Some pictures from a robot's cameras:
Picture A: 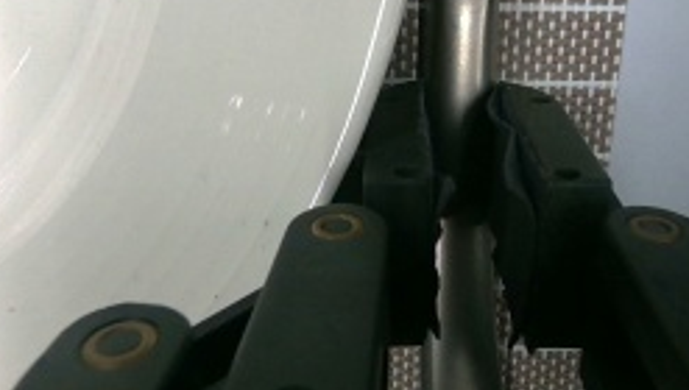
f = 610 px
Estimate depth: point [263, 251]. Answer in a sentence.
The depth is 8.8 cm.
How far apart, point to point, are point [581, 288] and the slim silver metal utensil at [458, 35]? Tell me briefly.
Just about 4.4 cm.
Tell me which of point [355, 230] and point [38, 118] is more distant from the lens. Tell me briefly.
Looks like point [38, 118].
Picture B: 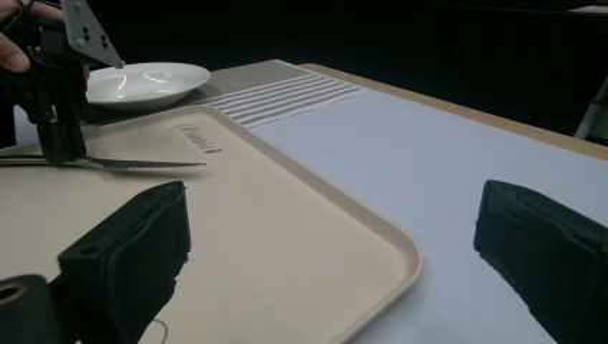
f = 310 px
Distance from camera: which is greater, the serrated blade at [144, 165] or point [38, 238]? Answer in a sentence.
The serrated blade at [144, 165] sits farther back.
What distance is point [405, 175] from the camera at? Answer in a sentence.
That's 32.0 cm.
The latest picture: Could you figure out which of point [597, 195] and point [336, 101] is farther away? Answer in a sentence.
Point [336, 101] is more distant.
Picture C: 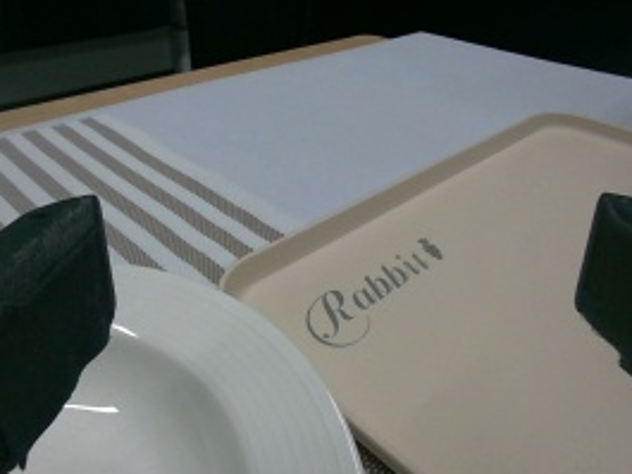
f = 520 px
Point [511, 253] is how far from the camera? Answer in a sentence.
That's 29.6 cm.
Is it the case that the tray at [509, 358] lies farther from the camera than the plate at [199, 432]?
Yes.
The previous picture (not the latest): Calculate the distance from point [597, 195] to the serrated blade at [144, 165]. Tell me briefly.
Approximately 43.8 cm.
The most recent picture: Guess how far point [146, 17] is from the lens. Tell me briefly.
188.8 cm, roughly.
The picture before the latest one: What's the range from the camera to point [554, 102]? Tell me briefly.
Maybe 118.7 cm.
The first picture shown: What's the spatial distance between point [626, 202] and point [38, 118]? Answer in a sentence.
They're about 10.5 cm apart.
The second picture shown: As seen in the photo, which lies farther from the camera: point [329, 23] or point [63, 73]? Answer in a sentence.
Point [329, 23] is the more distant one.
